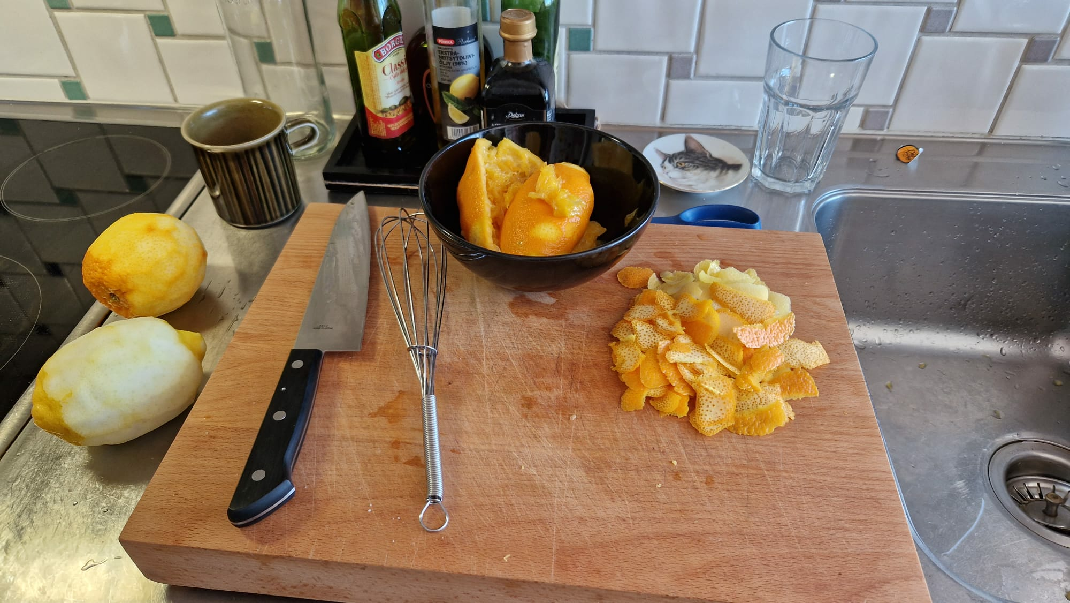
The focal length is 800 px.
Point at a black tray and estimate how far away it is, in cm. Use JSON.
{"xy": [394, 179], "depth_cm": 66.5}
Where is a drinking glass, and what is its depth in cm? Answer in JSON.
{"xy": [807, 98], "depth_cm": 66.6}
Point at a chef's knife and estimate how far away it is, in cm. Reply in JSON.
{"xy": [304, 366], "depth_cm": 48.5}
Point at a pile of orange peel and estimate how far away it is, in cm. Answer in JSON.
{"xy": [711, 349], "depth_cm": 49.0}
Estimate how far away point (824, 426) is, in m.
0.467
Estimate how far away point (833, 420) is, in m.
0.470
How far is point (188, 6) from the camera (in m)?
0.701
